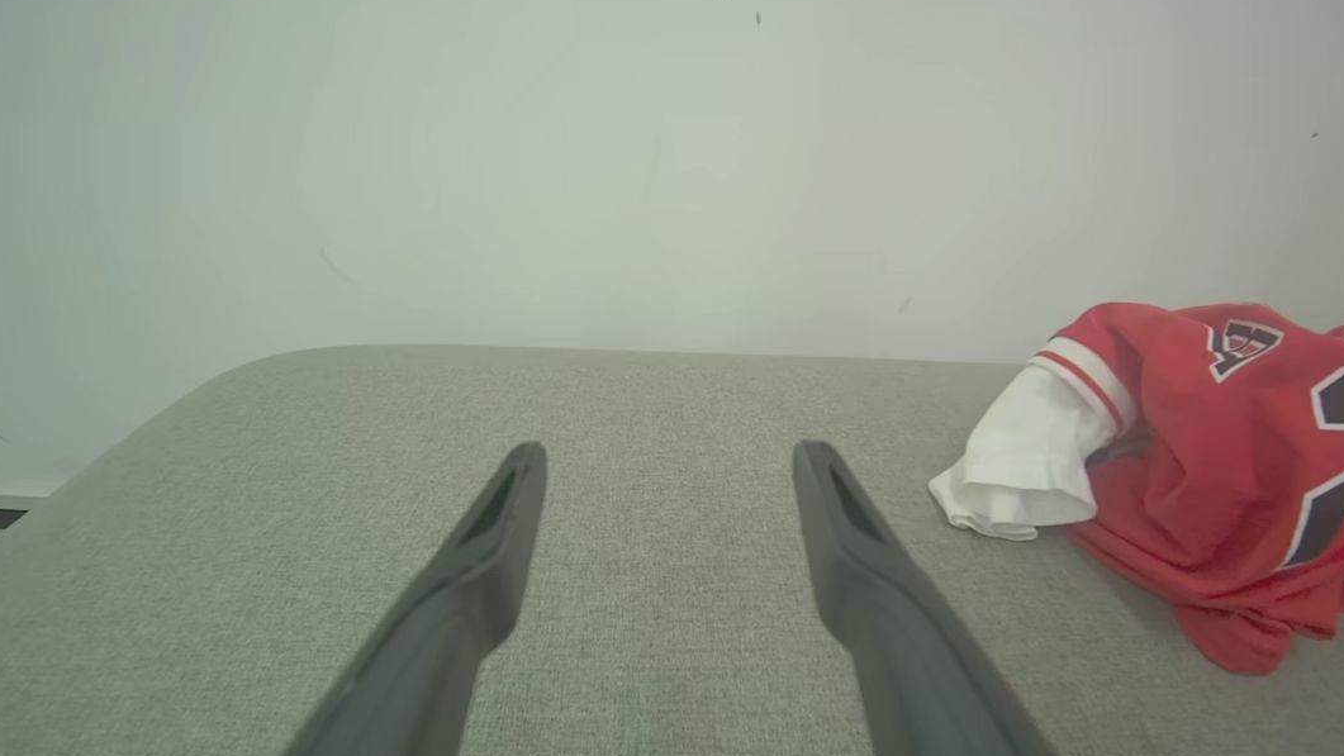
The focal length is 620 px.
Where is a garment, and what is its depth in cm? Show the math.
Position in the image: (1277, 503)
Edge pixels: (1168, 601), (1312, 332)
Size in pixels = √((1312 − 1168)² + (601 − 332)²) = 305 px
Physical size ≈ 11.5 cm
Distance = focal length × physical size / size in pixels = 620 × 11.5 / 305 = 23.4 cm
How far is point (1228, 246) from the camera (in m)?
0.633
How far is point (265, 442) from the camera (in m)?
0.354
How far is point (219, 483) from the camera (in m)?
0.318
